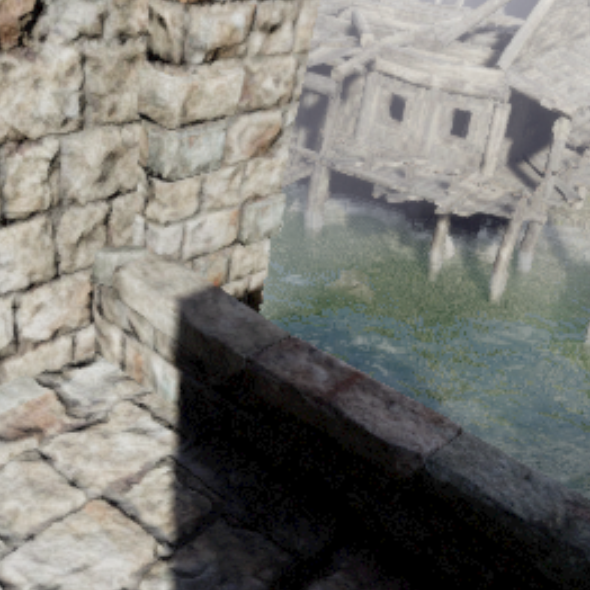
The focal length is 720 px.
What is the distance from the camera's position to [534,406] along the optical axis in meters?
19.9

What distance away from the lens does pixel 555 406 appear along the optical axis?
790 inches

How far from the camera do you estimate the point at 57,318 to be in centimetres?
504

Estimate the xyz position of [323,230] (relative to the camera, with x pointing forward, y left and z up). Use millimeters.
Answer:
(28278, -806, 2072)

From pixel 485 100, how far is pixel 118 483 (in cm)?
2438

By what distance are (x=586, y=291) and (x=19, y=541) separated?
81.3 ft

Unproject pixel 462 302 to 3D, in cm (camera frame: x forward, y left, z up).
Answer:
(2466, -511, -52)

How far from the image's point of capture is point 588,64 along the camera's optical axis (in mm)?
29225

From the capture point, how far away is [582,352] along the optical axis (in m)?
22.7

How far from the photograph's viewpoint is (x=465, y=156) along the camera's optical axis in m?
27.4

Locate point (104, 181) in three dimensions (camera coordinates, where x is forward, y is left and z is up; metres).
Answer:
(4.92, 1.28, 0.72)

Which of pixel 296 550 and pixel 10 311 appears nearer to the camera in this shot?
pixel 296 550

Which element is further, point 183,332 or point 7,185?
point 183,332

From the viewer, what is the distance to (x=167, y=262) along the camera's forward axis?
517 cm

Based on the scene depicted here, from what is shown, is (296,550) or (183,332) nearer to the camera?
(296,550)

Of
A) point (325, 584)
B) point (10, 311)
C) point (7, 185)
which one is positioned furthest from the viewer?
point (10, 311)

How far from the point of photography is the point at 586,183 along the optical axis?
28.1 metres

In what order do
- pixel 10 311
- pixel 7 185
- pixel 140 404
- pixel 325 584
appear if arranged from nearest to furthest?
pixel 325 584 → pixel 7 185 → pixel 10 311 → pixel 140 404

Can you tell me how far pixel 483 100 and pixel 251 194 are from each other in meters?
22.3

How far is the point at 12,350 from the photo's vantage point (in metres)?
4.81

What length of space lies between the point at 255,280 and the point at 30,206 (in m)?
2.28

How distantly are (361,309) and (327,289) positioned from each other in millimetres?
1525

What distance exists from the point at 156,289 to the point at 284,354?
1.00 metres
